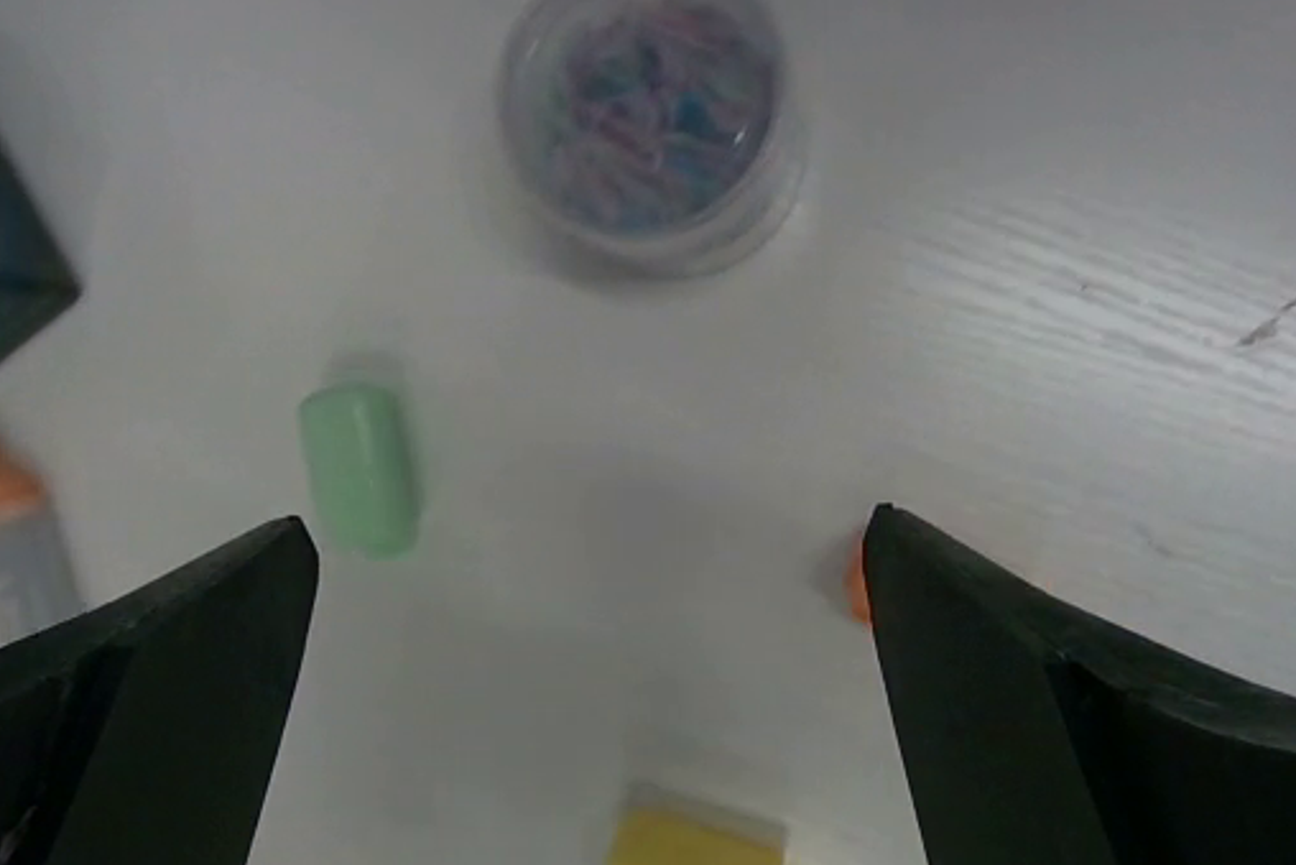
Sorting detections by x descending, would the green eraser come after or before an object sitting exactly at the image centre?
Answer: after
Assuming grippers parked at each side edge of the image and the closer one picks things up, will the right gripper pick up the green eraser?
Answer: no
